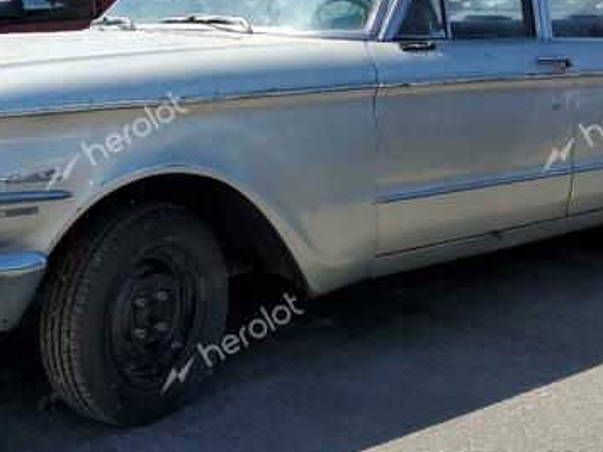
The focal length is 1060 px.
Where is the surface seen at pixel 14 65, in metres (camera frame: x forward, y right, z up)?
(3.11, -0.86, 0.48)

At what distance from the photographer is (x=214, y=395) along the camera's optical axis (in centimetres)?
369

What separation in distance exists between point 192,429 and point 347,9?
1.67 m

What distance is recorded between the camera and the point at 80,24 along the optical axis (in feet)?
21.9

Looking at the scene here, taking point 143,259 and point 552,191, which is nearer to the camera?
point 143,259

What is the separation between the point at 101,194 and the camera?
10.0 ft

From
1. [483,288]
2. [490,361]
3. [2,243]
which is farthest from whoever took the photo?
[483,288]

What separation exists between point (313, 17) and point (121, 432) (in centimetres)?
169

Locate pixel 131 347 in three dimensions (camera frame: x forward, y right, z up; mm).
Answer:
(3339, -539, -385)

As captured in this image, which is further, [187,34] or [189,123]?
[187,34]

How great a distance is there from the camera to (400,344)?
426 centimetres

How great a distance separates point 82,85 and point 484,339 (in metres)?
2.09

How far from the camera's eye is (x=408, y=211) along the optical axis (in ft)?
13.1

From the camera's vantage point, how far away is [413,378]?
391cm

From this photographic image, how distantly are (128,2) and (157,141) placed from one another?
1.55 meters

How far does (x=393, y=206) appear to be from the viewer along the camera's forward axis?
155 inches

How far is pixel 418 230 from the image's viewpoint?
409cm

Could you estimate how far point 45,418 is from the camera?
135 inches

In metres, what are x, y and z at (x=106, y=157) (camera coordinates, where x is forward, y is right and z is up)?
(3.07, -0.57, 0.20)

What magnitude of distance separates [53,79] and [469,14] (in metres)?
1.94

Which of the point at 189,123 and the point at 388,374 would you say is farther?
the point at 388,374

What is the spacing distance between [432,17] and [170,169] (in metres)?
1.44

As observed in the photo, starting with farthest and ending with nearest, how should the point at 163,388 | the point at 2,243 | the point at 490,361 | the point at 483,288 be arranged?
the point at 483,288
the point at 490,361
the point at 163,388
the point at 2,243
